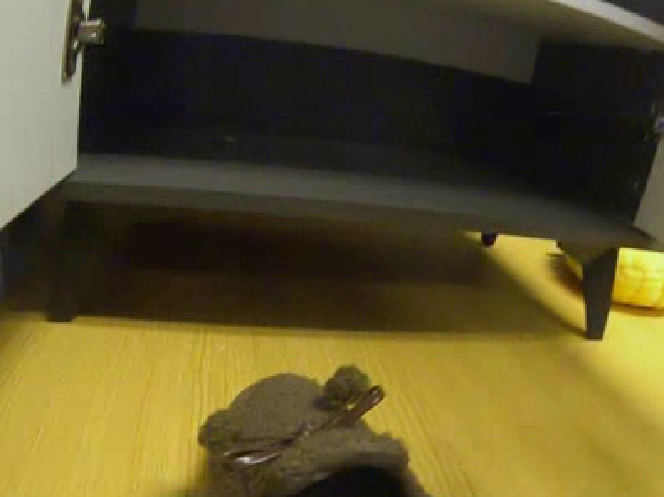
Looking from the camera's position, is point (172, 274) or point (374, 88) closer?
point (172, 274)

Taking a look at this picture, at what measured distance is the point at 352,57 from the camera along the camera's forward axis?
600 millimetres

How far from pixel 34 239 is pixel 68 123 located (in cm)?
23.1

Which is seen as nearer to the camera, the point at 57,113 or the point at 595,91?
the point at 57,113

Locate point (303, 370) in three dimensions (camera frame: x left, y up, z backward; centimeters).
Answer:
(2.0, -9.9, -37.5)

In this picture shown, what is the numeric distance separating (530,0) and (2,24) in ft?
1.228

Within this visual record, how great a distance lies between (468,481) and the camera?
0.283 metres

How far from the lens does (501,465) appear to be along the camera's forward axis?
299mm

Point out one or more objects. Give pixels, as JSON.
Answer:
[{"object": "brown furry shoe", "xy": [295, 440]}]

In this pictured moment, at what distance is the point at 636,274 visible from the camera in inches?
20.81

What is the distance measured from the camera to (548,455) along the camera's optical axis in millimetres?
310

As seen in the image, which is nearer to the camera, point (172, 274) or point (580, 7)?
point (580, 7)

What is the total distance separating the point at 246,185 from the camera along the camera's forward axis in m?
0.361

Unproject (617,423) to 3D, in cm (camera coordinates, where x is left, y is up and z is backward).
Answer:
(-22.0, -14.9, -34.9)

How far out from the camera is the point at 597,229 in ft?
1.352

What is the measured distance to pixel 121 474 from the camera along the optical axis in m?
0.248

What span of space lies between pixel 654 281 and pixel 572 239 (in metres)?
0.208

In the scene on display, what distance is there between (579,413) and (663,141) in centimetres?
26.7
